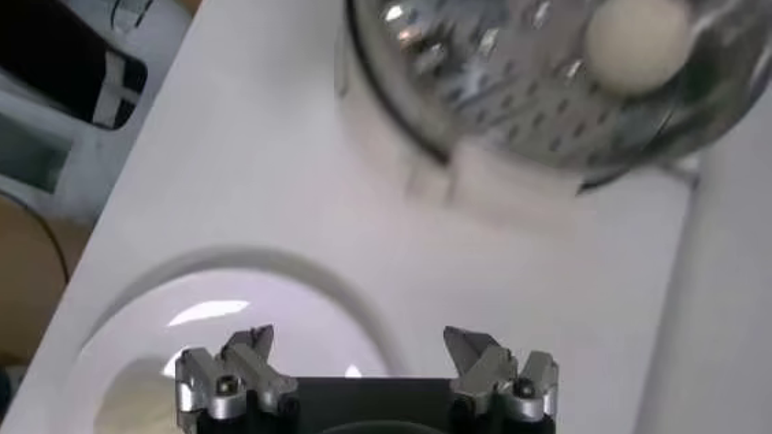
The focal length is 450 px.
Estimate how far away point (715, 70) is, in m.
0.336
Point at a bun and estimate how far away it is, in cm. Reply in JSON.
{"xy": [637, 32], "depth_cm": 32.1}
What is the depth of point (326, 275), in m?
0.458
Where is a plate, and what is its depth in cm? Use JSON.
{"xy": [237, 311], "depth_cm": 43.2}
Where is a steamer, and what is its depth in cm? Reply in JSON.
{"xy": [512, 100], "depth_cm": 34.7}
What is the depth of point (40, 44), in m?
0.773
